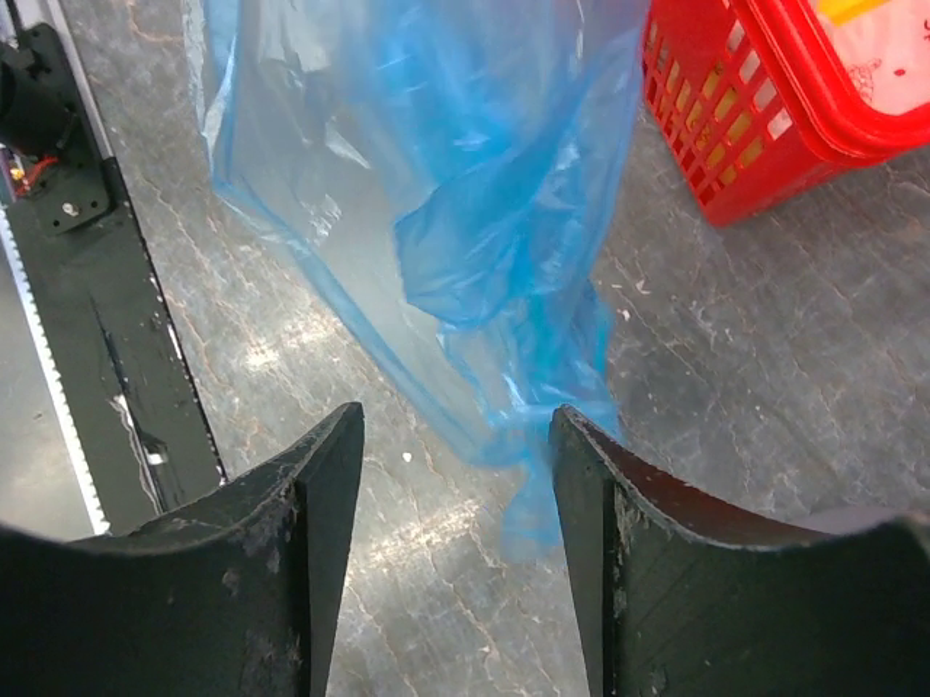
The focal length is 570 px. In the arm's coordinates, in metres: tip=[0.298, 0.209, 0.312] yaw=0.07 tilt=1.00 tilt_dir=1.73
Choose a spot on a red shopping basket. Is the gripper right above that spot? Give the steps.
Red shopping basket: pixel (760, 112)
Where the gripper would land: (508, 414)
Error right in the image ≈ 0.131 m
Error up in the image ≈ 0.143 m
Image right, in the arm's axes = (cos(yaw), sin(yaw)) = (cos(0.07), sin(0.07)) = (0.998, 0.070)
Image up, in the arm's axes = (-sin(yaw), cos(yaw)) = (-0.070, 0.998)
Move = error right × image right + error up × image up = 0.131 × (0.998, 0.070) + 0.143 × (-0.070, 0.998) = (0.121, 0.152) m
Target = tip + move = (0.298, 0.209) + (0.121, 0.152) = (0.419, 0.361) m
Distance to move = √(0.121² + 0.152²) = 0.194 m
Lined up (within 0.02 m)? 0.194 ≥ 0.02, so no
